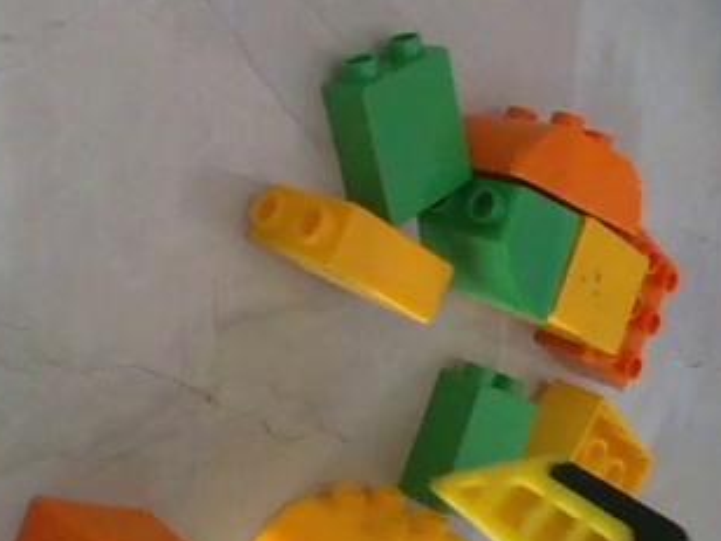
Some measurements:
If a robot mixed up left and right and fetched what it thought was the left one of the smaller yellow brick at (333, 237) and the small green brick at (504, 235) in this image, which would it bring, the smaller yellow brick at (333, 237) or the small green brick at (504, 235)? The small green brick
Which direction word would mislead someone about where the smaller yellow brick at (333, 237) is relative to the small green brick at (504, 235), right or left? Right
